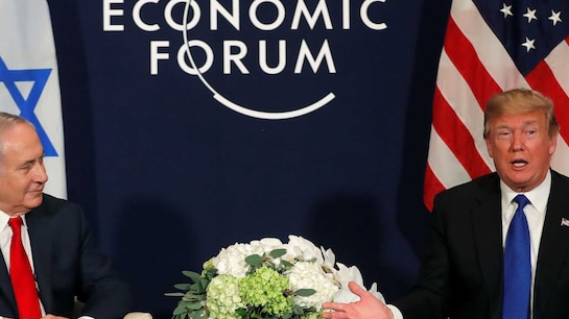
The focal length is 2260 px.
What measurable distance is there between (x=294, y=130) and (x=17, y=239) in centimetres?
262

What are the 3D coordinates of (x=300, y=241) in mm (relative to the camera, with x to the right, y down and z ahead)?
(51, 269, 7399)

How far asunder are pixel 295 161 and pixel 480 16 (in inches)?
43.6

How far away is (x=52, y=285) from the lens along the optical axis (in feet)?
24.8

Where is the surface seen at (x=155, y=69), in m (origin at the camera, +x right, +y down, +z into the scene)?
(-0.56, -0.39, 9.73)

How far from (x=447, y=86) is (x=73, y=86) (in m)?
1.63

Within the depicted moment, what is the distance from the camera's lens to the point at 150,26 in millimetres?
9713

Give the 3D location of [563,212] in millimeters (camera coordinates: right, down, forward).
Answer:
(922, 174, 7467)

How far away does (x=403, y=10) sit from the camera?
390 inches

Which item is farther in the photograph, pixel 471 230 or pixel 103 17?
pixel 103 17

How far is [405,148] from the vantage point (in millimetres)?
9921

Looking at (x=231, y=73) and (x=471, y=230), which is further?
(x=231, y=73)

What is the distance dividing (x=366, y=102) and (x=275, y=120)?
412 mm

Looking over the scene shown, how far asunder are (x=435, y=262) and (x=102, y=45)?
255 cm

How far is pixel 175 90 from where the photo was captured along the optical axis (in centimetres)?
974

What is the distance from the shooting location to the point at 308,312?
7.08 m

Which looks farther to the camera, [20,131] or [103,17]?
[103,17]

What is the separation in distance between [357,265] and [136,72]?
4.26 feet

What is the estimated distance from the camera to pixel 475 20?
9.34 metres

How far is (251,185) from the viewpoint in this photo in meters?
9.86

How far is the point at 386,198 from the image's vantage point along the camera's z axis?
9942 mm
